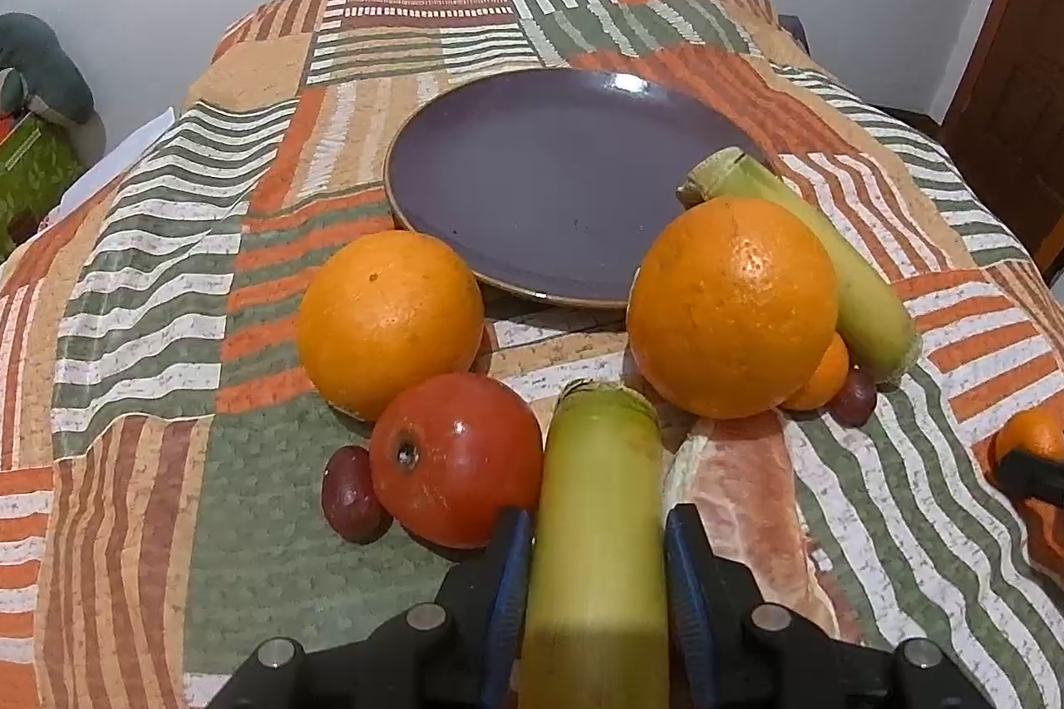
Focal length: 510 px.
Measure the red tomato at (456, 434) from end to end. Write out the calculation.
True span ~ 4.5 cm
Edges: (456, 373), (456, 548)
Apparent span = 548 - 373 = 175 px
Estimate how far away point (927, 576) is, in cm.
14.0
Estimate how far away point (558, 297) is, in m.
0.18
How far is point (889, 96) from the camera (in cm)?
156.9
